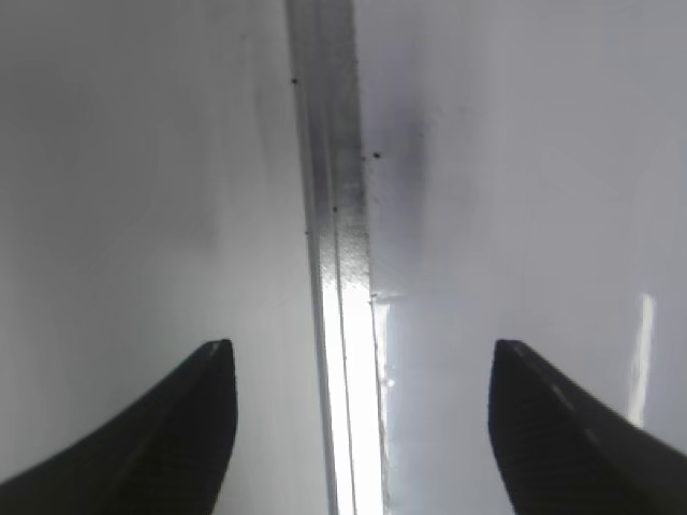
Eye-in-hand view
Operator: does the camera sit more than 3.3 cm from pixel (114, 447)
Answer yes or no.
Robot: Yes.
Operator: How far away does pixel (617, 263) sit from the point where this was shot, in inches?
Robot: That's 7.7 in.
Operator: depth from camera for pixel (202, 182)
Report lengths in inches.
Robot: Around 7.0 in.
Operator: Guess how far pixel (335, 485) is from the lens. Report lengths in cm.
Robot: It's roughly 20.3 cm from the lens.
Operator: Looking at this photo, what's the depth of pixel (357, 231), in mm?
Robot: Its depth is about 183 mm.
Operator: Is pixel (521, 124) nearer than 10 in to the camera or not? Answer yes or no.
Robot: Yes.
